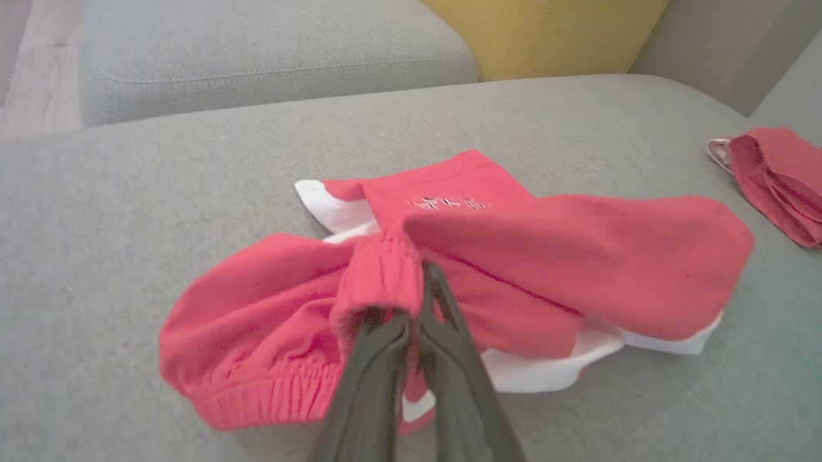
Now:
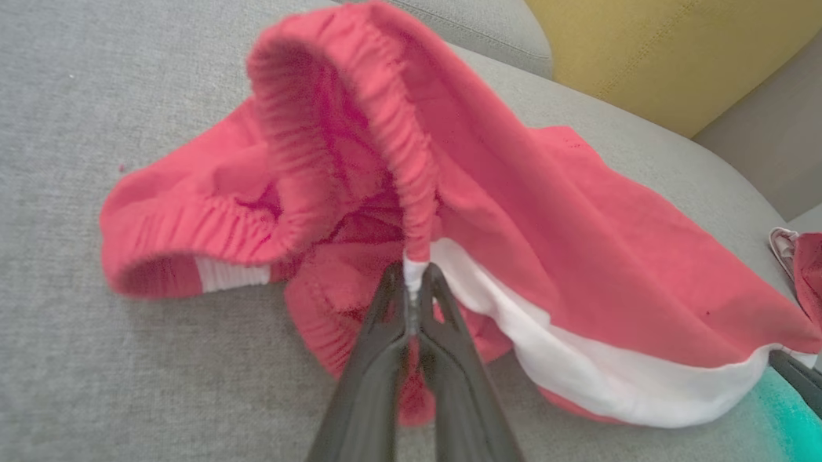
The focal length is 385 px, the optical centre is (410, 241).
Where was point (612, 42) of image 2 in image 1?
[516, 17]
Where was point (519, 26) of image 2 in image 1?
[427, 38]
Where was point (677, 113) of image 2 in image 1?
[605, 52]
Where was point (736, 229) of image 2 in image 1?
[669, 158]
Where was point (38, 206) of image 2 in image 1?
[81, 394]
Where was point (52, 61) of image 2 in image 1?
[53, 282]
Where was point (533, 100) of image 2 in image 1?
[441, 123]
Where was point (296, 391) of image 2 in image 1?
[286, 457]
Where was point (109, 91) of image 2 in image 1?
[98, 288]
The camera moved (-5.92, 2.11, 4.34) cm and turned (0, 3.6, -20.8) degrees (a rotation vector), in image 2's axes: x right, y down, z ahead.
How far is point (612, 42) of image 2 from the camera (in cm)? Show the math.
Same point in image 1: (516, 17)
Lens distortion: small
Corrected for the turn = (516, 17) rotated by (0, -3.6, 20.8) degrees = (561, 69)
Parallax in x = 561 - 612 = -51 px
Pixels from centre = 561 - 410 = 151 px
Depth = (focal length · move right - pixels from centre · move ahead) / parallax = (385 · (-5.92) - 151 · 4.34) / (-51) = (-2279.2 - 655.34) / (-51) = -2934.54 / (-51) = 57.5 cm
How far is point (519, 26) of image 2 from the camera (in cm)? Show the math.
Same point in image 1: (427, 38)
Lens distortion: small
Corrected for the turn = (427, 38) rotated by (0, -3.6, 20.8) degrees = (474, 54)
Parallax in x = 474 - 519 = -45 px
Pixels from centre = 474 - 410 = 64 px
Depth = (focal length · move right - pixels from centre · move ahead) / parallax = (385 · (-5.92) - 64 · 4.34) / (-45) = (-2279.2 - 277.76) / (-45) = -2556.96 / (-45) = 56.8 cm
